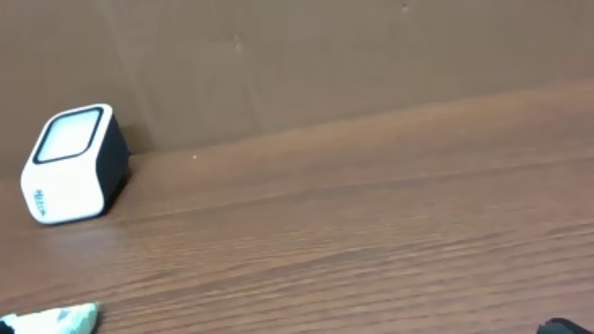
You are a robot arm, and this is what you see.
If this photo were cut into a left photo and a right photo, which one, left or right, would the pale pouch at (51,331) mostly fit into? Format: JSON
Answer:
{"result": "left"}
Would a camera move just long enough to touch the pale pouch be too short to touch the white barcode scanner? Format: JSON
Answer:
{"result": "yes"}
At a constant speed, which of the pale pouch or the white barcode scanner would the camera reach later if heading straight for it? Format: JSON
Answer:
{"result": "the white barcode scanner"}
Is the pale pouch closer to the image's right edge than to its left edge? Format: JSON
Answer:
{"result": "no"}
